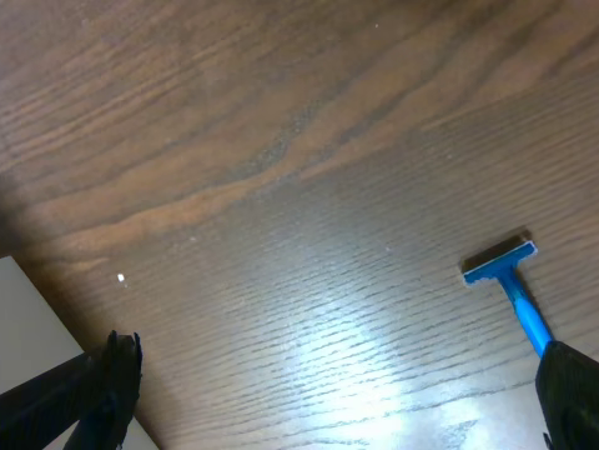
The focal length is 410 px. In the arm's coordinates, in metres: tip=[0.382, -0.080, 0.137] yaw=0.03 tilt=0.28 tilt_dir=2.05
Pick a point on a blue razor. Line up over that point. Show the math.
Blue razor: at (494, 264)
Where the gripper would land: (368, 237)
Gap right in the image ≈ 0.072 m
Gap up in the image ≈ -0.011 m
Image right, in the arm's axes = (cos(yaw), sin(yaw)) = (cos(0.03), sin(0.03)) = (1.000, 0.030)
Image up, in the arm's axes = (-sin(yaw), cos(yaw)) = (-0.030, 1.000)
Move = gap right × image right + gap up × image up = 0.072 × (1.000, 0.030) + (-0.011) × (-0.030, 1.000) = (0.072, -0.009) m
New position = tip + move = (0.382, -0.080) + (0.072, -0.009) = (0.454, -0.089) m
Length of the move = √(0.072² + (-0.009)²) = 0.073 m
Lined up to begin with (within 0.02 m)? 0.073 ≥ 0.02, so no
